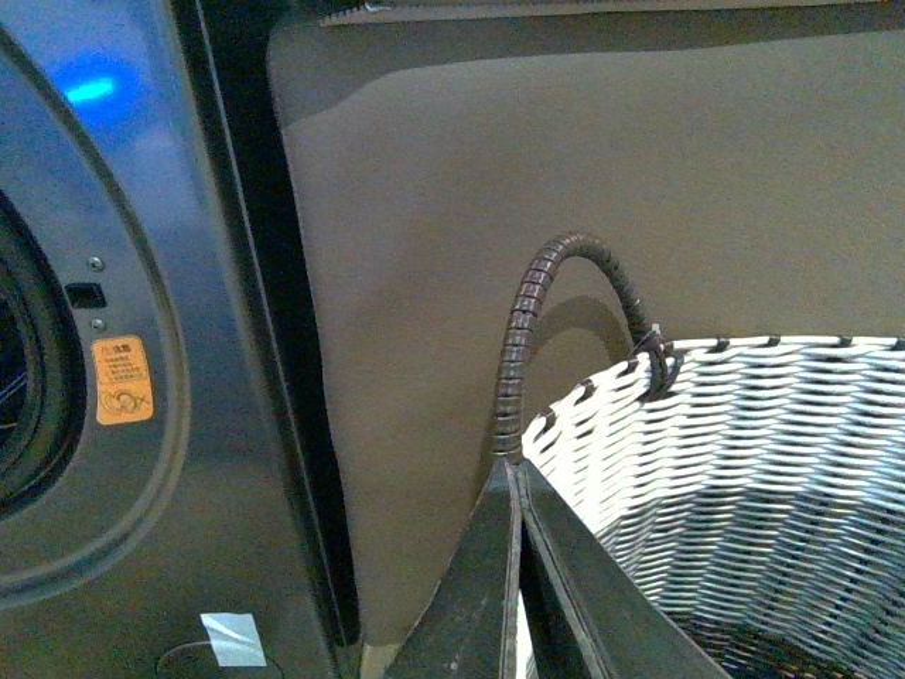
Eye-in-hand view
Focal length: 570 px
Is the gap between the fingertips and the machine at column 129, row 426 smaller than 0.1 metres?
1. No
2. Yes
1
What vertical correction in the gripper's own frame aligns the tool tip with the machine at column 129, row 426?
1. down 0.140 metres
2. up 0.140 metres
1
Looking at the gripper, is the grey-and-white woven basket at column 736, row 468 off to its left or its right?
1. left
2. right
2
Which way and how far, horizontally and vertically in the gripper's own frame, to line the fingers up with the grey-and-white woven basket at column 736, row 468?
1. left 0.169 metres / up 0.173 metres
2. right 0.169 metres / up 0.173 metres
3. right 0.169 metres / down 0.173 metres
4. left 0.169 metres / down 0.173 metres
3
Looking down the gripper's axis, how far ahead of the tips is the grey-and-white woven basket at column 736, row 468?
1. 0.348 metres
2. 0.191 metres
2
